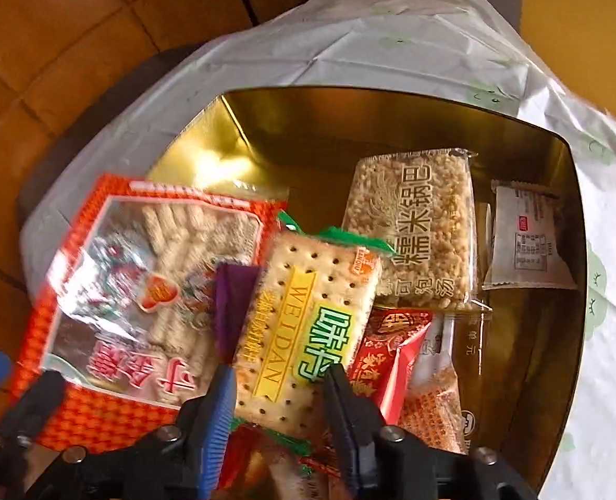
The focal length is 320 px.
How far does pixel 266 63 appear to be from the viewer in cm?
38.2

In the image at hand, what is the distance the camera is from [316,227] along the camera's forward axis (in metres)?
0.213

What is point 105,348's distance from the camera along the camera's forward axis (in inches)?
5.69

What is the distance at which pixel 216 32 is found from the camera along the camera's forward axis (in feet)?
2.793

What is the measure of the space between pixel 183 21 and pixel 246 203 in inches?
35.86

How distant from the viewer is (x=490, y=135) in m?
0.179

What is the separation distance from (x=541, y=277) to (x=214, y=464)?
15.6 centimetres

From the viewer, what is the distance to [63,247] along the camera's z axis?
148 mm

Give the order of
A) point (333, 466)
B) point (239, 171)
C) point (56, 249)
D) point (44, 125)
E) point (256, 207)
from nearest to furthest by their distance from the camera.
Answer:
point (333, 466), point (256, 207), point (239, 171), point (56, 249), point (44, 125)

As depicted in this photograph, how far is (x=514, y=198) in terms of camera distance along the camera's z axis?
6.45 inches

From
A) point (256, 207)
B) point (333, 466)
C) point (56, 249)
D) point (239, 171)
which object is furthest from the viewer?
point (56, 249)

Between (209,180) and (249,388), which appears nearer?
(249,388)

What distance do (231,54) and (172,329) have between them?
462 millimetres

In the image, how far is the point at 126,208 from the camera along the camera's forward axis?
7.71 inches

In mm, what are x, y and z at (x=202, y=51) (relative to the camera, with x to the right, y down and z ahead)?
(-186, -382, 499)

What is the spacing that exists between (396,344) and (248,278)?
0.084 metres

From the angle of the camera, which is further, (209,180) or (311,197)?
(209,180)

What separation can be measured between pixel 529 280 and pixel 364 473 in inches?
4.72

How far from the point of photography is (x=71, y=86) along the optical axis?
57.1 cm

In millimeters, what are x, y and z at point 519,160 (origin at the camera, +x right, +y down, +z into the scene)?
(143, -64, 177)

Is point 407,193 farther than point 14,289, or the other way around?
point 14,289

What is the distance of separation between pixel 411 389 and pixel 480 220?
4.00 inches

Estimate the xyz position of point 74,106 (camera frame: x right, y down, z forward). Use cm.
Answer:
(-58.2, -39.7, 60.5)
